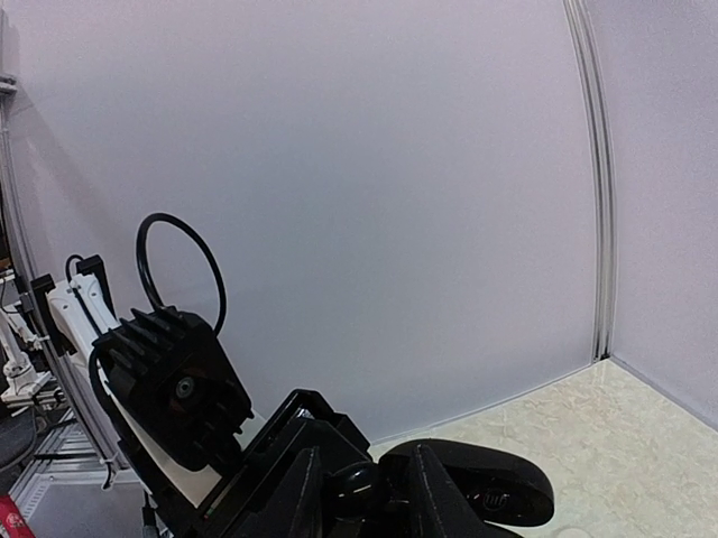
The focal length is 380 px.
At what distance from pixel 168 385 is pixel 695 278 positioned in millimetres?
671

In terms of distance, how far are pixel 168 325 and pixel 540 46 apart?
0.69 meters

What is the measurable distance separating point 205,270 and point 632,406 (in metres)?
0.72

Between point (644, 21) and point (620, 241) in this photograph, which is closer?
point (644, 21)

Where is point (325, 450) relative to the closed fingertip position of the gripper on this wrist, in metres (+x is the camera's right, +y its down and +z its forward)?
(-0.014, 0.017, 0.042)

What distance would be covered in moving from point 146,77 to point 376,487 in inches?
23.21

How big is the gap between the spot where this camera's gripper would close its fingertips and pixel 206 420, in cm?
5.3

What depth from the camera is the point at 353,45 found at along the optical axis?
49.5 centimetres

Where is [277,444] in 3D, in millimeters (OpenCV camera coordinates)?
(-34, 73, 143)

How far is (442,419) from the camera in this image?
66.9 centimetres

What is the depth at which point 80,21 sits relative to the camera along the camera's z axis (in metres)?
0.40

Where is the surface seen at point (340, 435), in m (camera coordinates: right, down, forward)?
(-0.008, 0.066, 0.141)

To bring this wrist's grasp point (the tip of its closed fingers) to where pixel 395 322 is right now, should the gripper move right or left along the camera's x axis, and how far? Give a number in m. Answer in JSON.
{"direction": "right", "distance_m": 0.054}

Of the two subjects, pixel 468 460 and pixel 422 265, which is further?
pixel 422 265

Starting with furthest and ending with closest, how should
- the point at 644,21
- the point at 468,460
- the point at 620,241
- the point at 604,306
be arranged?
the point at 604,306 → the point at 620,241 → the point at 644,21 → the point at 468,460

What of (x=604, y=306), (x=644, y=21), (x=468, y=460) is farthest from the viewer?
(x=604, y=306)

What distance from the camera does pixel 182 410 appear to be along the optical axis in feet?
0.33

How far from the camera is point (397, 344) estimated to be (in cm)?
61.6

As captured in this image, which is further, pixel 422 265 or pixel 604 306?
pixel 604 306

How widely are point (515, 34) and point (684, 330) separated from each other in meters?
0.57

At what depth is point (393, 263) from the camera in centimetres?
58.2

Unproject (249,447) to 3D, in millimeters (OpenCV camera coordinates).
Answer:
(-48, 78, 147)

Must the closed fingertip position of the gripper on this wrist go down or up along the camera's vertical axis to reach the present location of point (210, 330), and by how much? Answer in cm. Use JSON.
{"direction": "up", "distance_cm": 3.4}

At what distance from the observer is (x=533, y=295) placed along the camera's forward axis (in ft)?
2.10

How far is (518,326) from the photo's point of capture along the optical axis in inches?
25.62

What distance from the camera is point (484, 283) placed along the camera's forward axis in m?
0.62

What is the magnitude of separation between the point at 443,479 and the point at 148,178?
0.56 m
